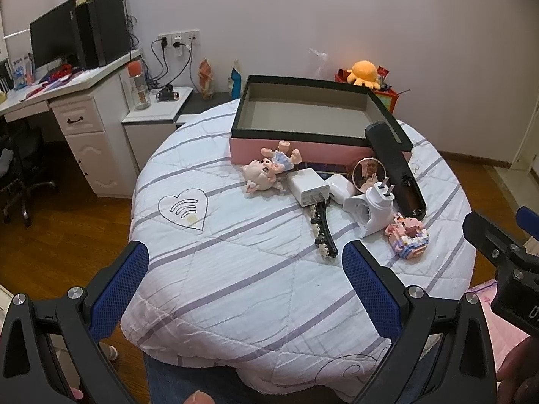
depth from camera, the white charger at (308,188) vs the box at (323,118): closer
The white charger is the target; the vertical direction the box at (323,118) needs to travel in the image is down.
